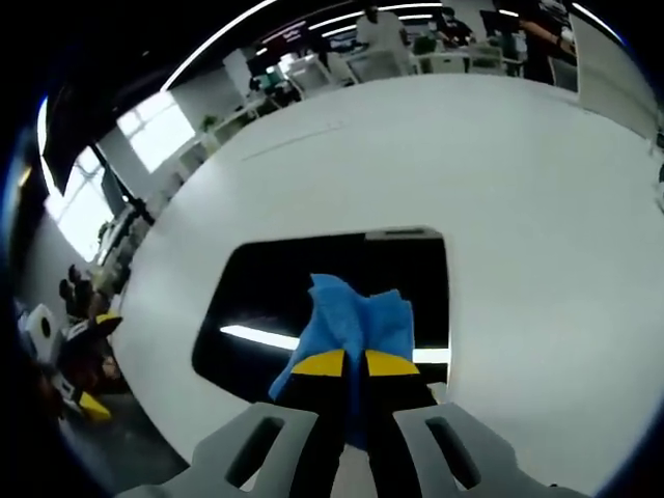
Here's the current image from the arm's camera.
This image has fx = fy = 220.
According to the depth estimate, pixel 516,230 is 0.14m from the camera.
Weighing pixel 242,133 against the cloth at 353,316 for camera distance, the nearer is the cloth at 353,316.
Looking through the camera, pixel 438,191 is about 0.20m away.
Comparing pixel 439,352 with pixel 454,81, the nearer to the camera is pixel 439,352.
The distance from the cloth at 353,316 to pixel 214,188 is 0.51m.
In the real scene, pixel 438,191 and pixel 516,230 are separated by 0.09m, point to point.
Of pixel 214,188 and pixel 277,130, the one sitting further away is pixel 277,130.
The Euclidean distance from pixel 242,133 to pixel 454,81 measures 0.93m.
